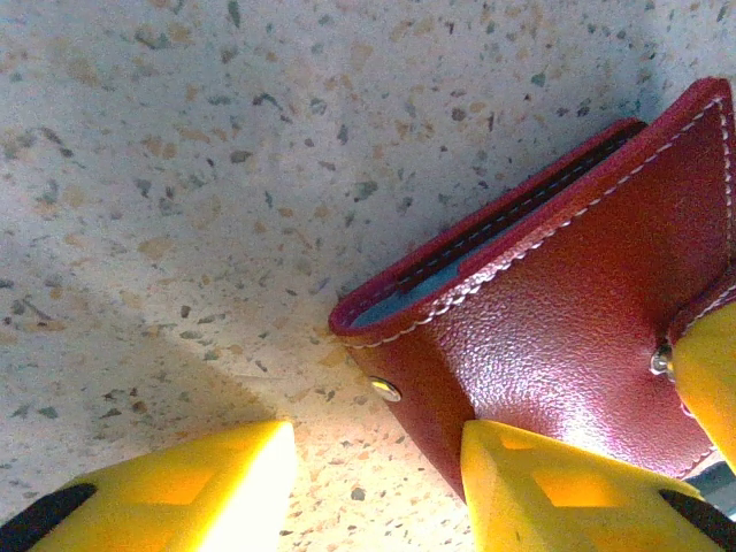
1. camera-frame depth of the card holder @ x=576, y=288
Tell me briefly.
Roughly 8.1 cm.
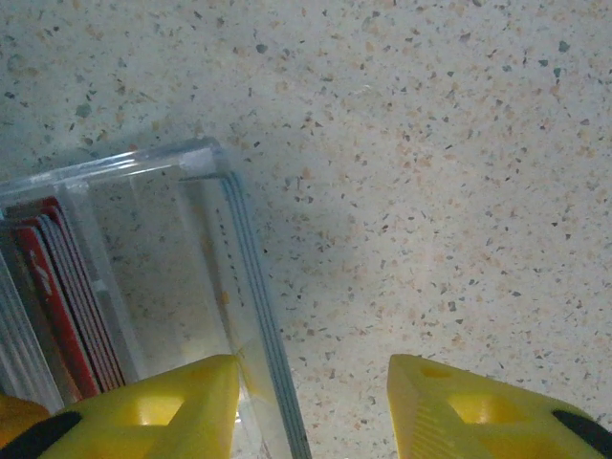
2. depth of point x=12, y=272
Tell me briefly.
Roughly 11.2 cm.
